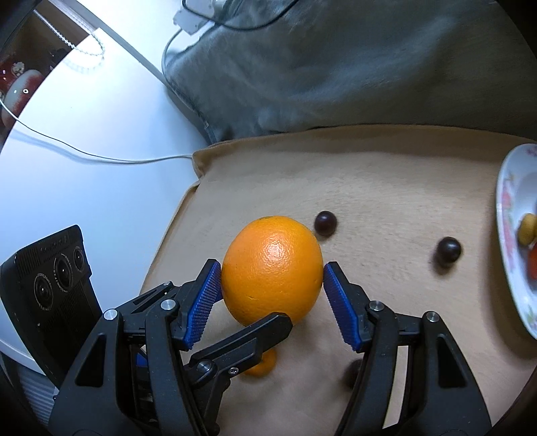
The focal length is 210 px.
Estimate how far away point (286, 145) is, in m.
0.276
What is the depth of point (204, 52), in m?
0.202
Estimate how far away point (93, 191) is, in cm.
23.6
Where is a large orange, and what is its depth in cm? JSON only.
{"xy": [273, 262], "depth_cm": 10.3}
